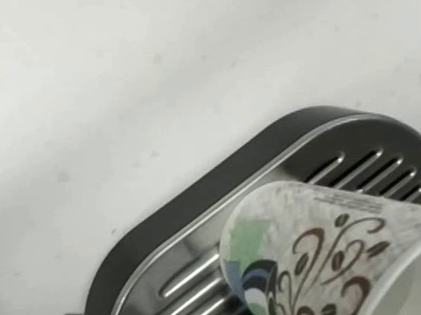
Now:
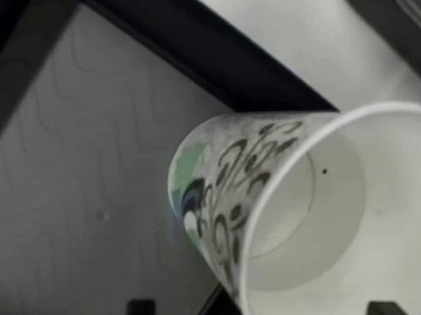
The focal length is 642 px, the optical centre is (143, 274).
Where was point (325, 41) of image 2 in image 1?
out of view
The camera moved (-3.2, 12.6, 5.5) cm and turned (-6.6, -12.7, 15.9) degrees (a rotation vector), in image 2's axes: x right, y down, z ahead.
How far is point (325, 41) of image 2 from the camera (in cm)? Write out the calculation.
Match in image 1: out of view, so can't triangulate
Depth ≈ 29.0 cm
